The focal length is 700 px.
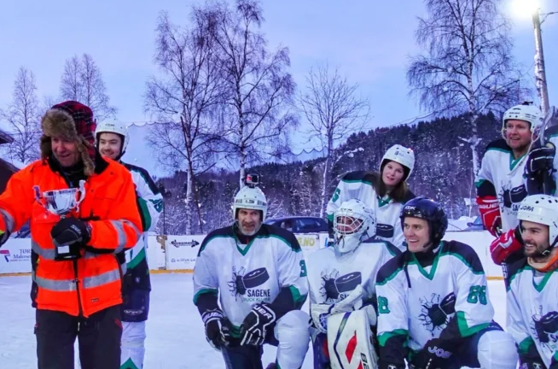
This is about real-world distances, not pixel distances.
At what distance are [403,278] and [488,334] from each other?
1.78 ft

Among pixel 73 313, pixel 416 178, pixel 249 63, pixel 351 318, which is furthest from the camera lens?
pixel 416 178

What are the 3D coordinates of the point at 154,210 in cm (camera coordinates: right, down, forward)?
(-79, 17, 444)

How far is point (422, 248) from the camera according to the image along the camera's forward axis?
3.65m

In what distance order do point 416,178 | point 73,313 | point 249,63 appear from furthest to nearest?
point 416,178 → point 249,63 → point 73,313

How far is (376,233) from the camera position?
15.2 ft

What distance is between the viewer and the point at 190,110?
22.5 metres

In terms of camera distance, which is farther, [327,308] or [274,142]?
[274,142]

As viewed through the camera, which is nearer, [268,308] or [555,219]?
[555,219]

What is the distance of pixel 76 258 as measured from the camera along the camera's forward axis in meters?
2.80

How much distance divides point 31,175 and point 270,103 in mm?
19751

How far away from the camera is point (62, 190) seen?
2906 millimetres

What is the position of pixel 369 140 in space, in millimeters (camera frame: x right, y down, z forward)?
(4588, -2224, 36239)

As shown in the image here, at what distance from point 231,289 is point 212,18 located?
768 inches

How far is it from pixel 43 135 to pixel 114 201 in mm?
409

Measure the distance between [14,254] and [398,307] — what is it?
1345 cm

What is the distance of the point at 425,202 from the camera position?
12.1 ft

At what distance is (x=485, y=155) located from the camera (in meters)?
4.26

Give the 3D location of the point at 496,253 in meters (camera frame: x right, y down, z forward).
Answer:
(1.15, 0.37, 3.75)

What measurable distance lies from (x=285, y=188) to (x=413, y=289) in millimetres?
28073

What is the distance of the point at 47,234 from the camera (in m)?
2.87

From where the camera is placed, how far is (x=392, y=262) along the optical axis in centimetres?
373

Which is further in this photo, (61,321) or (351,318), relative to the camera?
(351,318)
